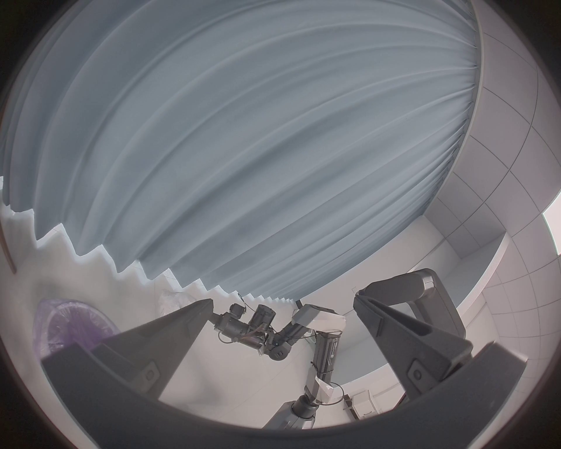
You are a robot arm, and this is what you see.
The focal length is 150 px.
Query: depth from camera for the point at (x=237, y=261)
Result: It's 83.2 cm away.
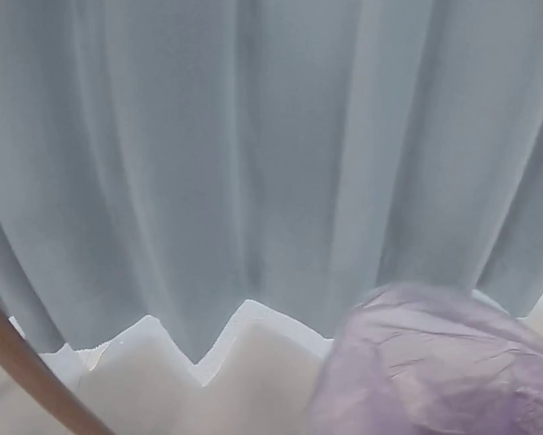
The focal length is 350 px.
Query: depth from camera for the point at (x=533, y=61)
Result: It's 27.6 cm away.
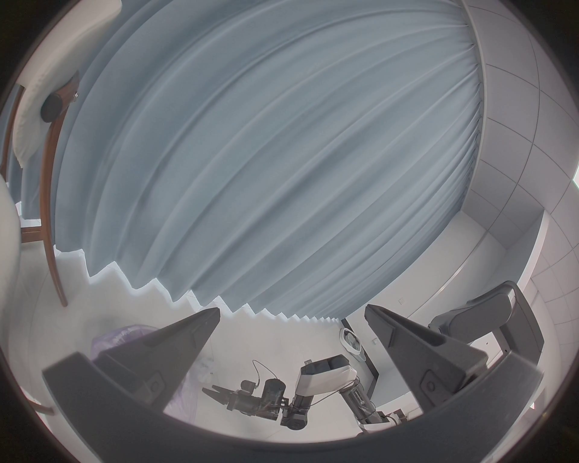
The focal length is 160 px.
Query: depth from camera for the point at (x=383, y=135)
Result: It's 49.0 cm away.
